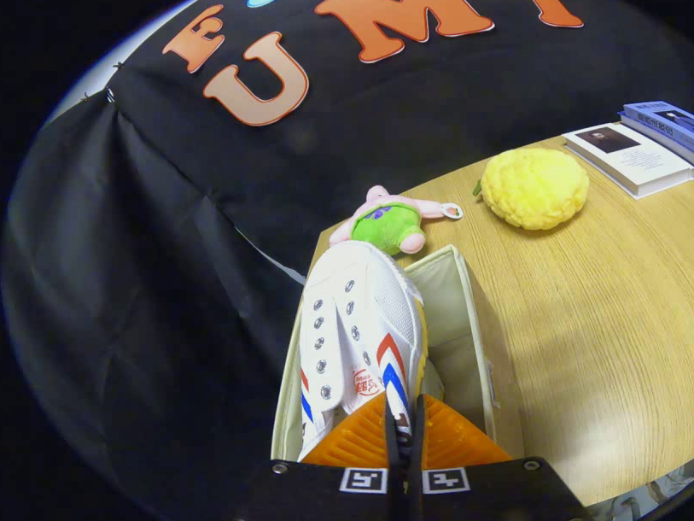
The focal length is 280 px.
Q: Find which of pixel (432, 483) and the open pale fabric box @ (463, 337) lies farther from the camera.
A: The open pale fabric box @ (463, 337).
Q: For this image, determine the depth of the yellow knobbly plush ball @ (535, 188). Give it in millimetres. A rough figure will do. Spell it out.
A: Three hundred five millimetres.
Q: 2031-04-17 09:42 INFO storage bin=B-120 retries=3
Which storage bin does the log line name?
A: The log line names storage bin B-120.
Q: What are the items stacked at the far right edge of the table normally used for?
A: Reading
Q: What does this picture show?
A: A gripper with orange fingers holds a white shoe over an open pale fabric box on a wooden table, with a pink and green plush toy, a yellow fluffy ball and some books nearby, and large letters on a black backdrop.
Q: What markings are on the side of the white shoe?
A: It has red and blue angled stripes on its side.
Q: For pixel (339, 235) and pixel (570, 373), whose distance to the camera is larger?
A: Pixel (339, 235).
